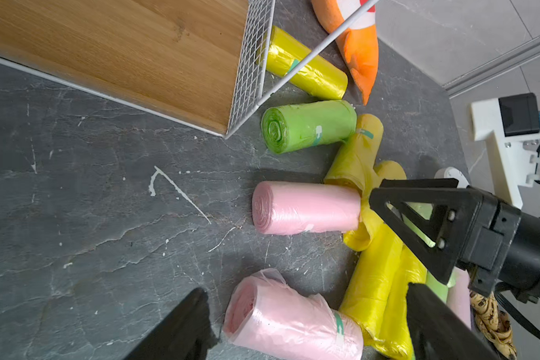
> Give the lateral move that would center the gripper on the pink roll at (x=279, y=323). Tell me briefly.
Estimate: 1.0 inches left.
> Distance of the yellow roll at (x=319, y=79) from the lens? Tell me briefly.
Maybe 14.7 inches.
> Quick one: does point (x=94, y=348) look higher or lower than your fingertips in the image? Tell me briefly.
In the image, point (x=94, y=348) appears lower than the fingertips.
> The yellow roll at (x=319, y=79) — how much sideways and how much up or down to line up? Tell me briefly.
Move the gripper 0.6 inches right and 0.3 inches up.
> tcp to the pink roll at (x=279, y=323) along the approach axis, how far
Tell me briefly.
About 2.9 inches along the axis.
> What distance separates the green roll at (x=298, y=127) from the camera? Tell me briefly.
11.9 inches, roughly.
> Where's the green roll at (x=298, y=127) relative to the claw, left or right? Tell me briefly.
I'm going with left.
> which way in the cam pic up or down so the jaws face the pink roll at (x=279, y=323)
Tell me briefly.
Head down to aim at the pink roll at (x=279, y=323).
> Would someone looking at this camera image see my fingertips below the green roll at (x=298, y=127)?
Yes.
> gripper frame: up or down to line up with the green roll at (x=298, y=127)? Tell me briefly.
It's down in the gripper's frame.
